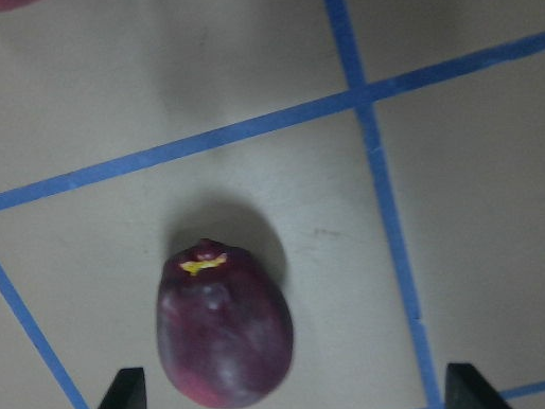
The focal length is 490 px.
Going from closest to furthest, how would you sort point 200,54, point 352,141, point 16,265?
point 200,54 < point 352,141 < point 16,265

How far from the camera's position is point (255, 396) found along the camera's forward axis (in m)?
0.248

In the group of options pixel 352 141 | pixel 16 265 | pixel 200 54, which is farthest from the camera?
pixel 16 265

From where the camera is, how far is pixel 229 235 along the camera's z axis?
0.844ft

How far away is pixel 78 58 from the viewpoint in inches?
8.55

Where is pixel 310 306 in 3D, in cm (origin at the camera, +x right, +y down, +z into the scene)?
(2.1, 5.8, 27.8)

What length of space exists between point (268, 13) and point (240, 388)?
17.7cm

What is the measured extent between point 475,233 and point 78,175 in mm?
206

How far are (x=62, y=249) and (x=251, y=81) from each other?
0.439 ft

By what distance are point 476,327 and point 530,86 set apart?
0.138 m

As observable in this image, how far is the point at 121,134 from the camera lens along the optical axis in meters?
0.232

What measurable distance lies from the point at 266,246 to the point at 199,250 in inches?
1.39

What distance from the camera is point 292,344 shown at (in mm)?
261

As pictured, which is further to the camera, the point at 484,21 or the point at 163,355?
the point at 163,355

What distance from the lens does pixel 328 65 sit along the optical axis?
22.4 centimetres

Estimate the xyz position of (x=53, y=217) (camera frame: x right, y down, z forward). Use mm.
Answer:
(-113, 7, 249)

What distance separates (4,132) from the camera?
0.753ft

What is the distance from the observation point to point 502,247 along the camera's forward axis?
268 mm

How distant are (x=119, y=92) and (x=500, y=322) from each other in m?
0.243

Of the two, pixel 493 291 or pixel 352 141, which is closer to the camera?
pixel 352 141

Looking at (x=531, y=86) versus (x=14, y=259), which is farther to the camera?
(x=14, y=259)

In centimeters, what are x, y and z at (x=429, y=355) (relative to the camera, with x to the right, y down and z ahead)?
(9.3, 9.0, 29.7)

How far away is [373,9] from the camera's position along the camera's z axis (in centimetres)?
21.5
